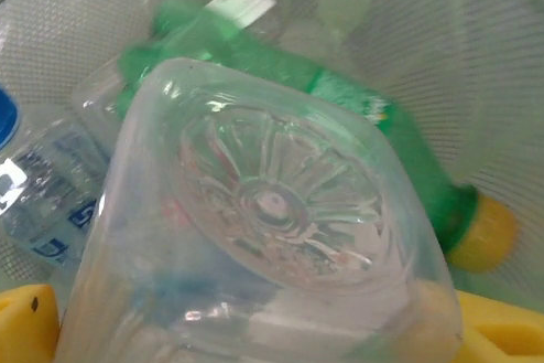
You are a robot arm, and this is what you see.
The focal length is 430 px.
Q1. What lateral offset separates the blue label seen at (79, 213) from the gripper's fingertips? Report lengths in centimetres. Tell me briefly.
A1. My estimate is 5.9 centimetres left.

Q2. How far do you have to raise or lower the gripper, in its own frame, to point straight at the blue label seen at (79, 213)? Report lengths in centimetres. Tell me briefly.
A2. Move 3.7 centimetres down.

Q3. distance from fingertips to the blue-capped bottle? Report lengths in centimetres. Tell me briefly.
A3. It measures 11.9 centimetres.

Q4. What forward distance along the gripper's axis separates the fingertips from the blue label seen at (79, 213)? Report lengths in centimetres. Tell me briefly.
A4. The blue label seen at (79, 213): 8.6 centimetres.

